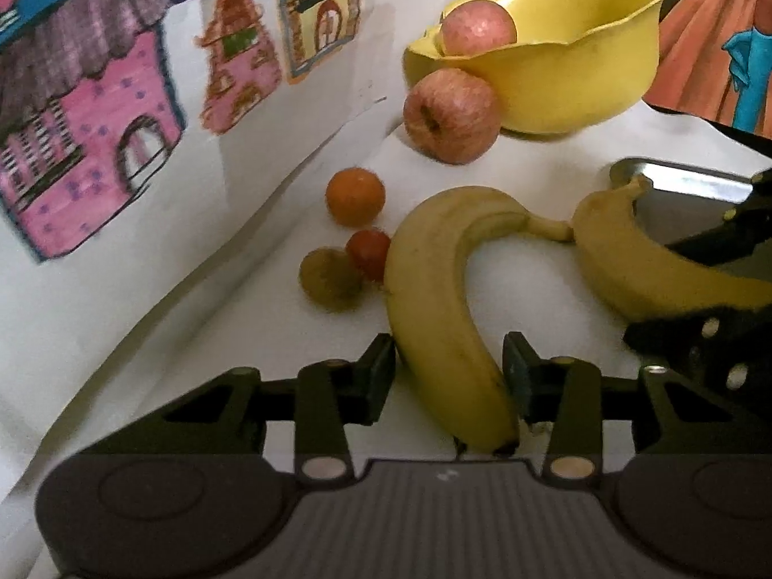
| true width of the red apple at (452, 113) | 3 inches. |
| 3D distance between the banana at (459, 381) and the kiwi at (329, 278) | 3 inches. |
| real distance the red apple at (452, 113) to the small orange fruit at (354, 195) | 3 inches. |
